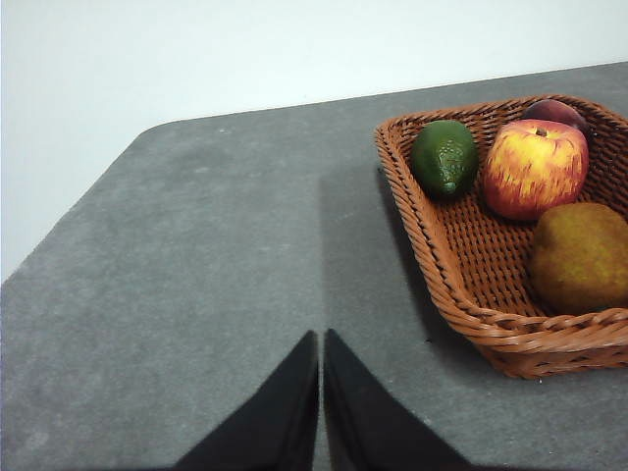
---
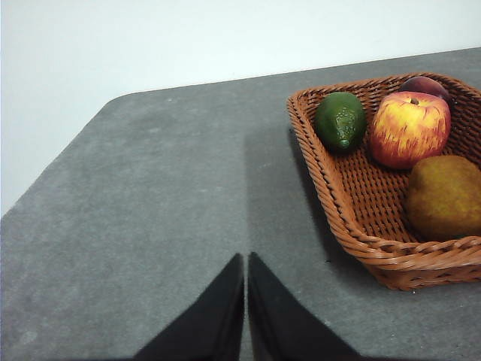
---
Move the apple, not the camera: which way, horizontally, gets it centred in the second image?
left
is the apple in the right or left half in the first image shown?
right
